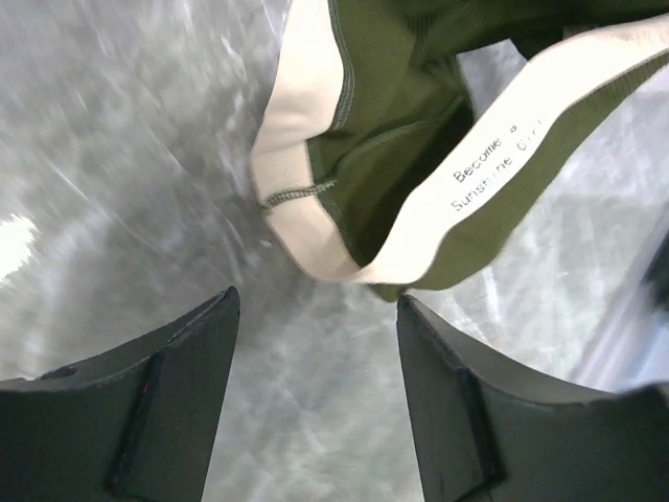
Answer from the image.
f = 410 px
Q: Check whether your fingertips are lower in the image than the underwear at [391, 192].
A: Yes.
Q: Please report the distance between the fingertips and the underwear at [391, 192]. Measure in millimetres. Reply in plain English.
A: Measured from the fingertips, the underwear at [391, 192] is 89 mm away.
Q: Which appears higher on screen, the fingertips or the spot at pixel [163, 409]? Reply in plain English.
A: In the photo, the fingertips appear higher than the spot at pixel [163, 409].
